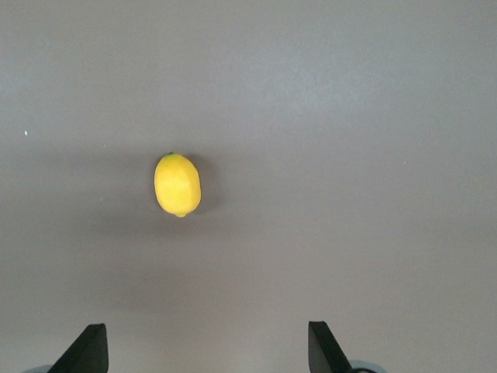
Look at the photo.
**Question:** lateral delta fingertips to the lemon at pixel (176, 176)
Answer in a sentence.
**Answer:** Taken left-right from the claw, the lemon at pixel (176, 176) is located 5.9 centimetres to the left.

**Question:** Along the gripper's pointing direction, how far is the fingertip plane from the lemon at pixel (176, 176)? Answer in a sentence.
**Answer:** The remaining forward travel before the fingers are even with the lemon at pixel (176, 176) is 30.5 centimetres.

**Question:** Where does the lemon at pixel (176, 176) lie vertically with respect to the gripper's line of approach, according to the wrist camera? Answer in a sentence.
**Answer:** In the wrist camera image, the vertical offset of the lemon at pixel (176, 176) from the gripper's pointing line is 6.2 centimetres up.

